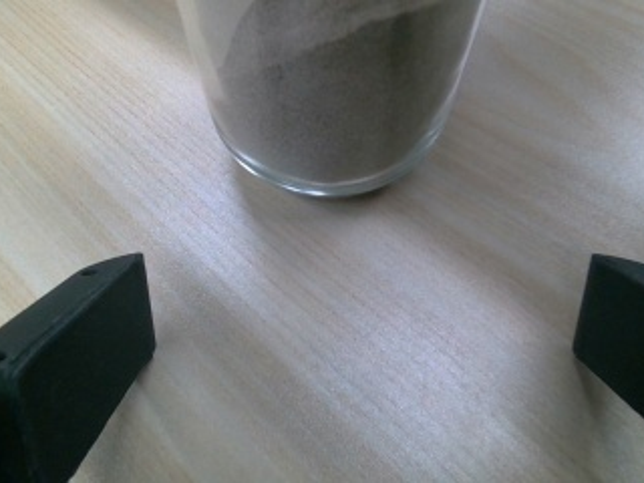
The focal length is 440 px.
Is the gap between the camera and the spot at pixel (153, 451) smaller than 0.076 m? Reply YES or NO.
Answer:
NO.
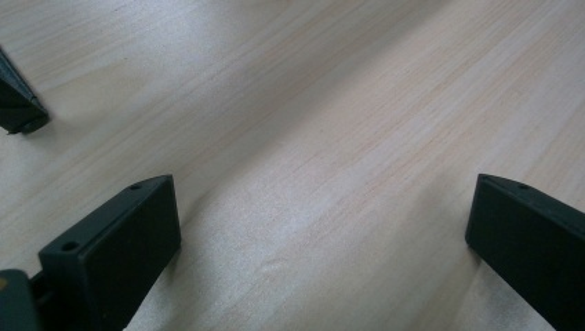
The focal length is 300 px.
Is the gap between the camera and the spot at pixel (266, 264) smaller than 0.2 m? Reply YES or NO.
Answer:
YES.
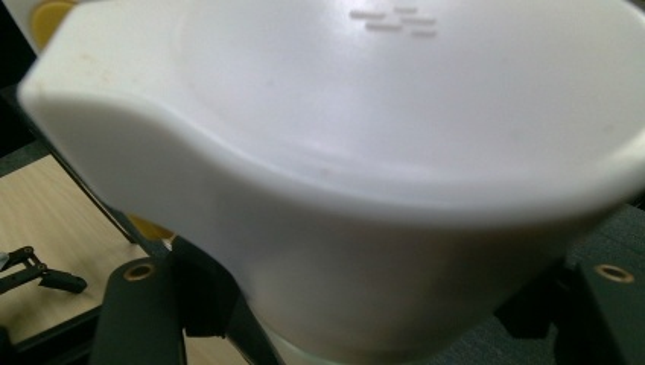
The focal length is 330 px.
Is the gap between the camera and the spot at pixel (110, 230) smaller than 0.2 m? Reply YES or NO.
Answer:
NO.
